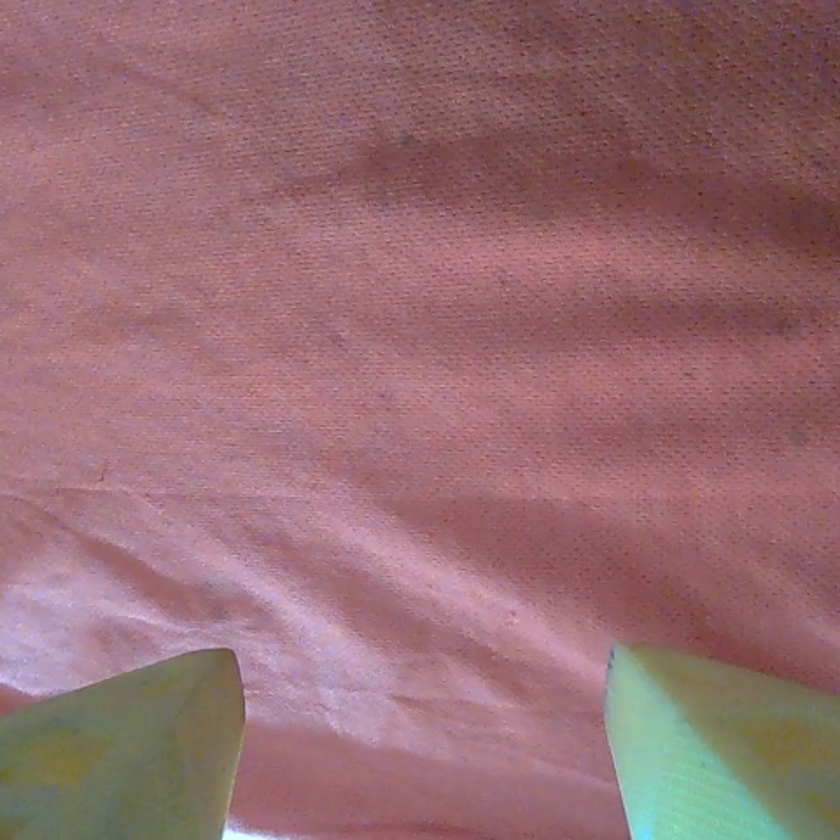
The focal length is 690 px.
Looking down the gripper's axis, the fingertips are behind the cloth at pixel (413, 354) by 75 millimeters.
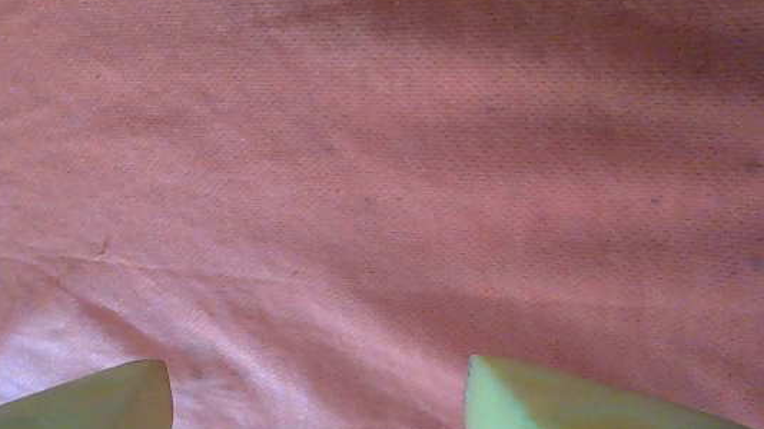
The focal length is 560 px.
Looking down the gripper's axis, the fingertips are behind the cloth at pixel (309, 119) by 66 millimeters.
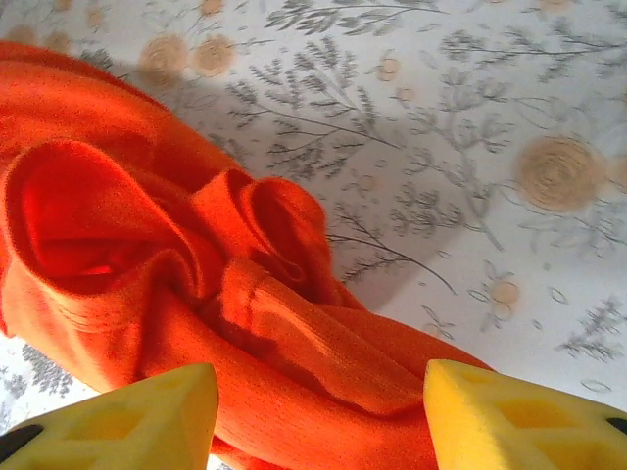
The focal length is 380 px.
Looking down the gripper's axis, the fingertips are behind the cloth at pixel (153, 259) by 56 millimeters.
